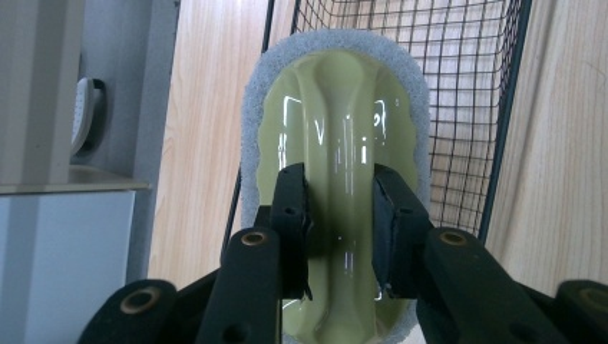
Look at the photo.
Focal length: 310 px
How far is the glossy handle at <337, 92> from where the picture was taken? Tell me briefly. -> 3.7 in.
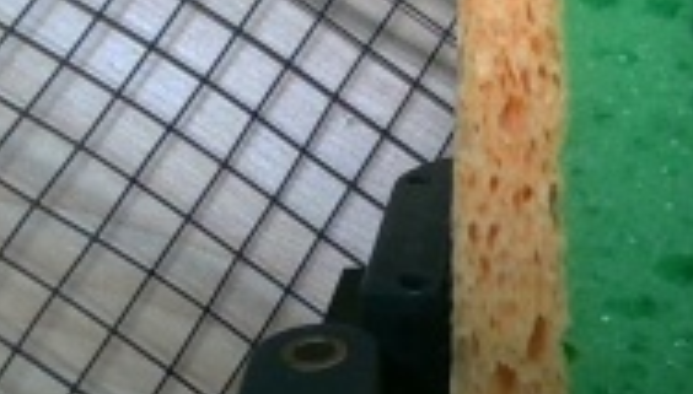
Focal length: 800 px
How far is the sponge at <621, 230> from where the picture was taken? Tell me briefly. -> 2.3 in.
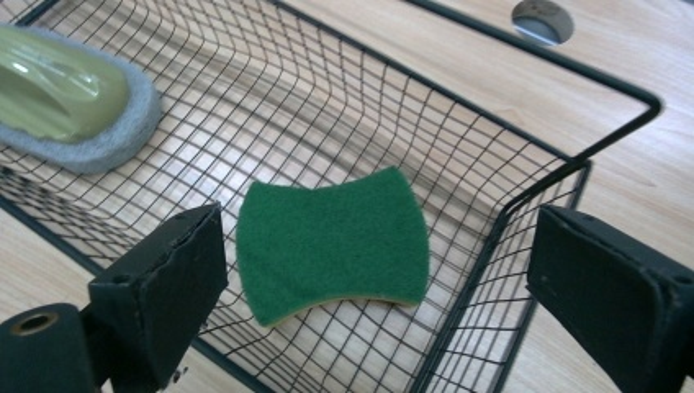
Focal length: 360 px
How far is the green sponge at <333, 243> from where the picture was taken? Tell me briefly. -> 7.3 in.
